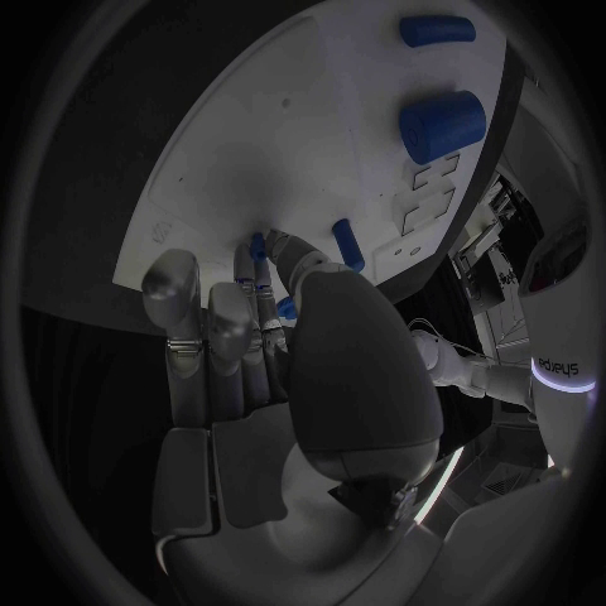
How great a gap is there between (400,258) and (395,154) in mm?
187

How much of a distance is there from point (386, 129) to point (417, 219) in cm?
9.6

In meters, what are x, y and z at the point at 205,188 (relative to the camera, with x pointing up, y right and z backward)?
(0.054, -0.056, -0.084)

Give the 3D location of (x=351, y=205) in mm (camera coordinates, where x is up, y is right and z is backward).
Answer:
(69, 47, -137)

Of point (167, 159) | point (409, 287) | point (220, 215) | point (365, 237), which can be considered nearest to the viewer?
point (167, 159)

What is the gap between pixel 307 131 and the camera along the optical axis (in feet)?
0.256

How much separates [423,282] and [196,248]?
686mm

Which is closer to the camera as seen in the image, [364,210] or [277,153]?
[277,153]

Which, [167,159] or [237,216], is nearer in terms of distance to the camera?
[167,159]

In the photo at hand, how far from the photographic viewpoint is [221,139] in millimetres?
66

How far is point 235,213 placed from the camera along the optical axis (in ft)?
0.353

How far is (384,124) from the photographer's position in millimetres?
83

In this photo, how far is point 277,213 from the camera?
12.1 cm

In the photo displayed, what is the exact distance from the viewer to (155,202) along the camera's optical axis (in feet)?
0.246

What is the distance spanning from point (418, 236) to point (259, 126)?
0.249m

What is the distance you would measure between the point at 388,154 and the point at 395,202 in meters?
0.053

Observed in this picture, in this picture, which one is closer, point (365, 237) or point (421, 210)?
point (421, 210)

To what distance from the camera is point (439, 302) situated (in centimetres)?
104.7

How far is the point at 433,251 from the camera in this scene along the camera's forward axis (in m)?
0.305

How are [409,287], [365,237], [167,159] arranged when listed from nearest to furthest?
[167,159] → [365,237] → [409,287]

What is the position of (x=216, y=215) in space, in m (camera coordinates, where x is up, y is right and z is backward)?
(0.048, -0.056, -0.102)

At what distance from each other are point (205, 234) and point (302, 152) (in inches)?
3.22

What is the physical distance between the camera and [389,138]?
9.1 centimetres
